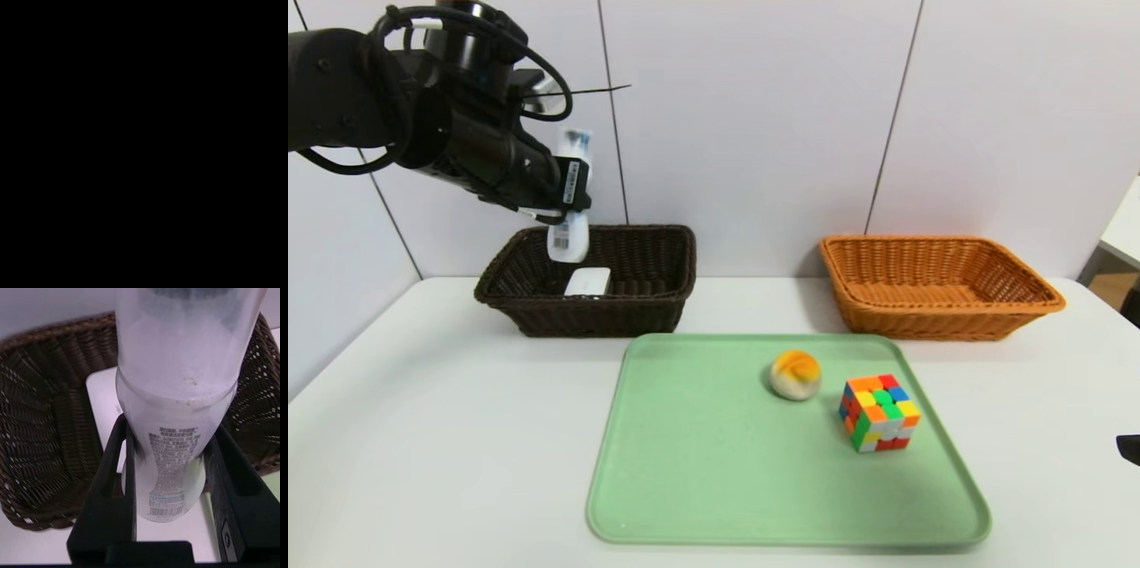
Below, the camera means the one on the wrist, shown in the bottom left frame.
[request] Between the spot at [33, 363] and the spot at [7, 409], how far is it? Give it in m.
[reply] Approximately 0.064 m
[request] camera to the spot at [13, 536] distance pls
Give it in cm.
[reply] Approximately 32.3 cm
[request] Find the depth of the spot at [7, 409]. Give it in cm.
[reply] Approximately 26.7 cm
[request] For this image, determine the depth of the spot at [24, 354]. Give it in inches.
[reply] Approximately 11.0 in
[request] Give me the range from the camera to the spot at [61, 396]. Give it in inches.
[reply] Approximately 13.9 in
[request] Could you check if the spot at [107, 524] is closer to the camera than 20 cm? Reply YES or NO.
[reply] YES
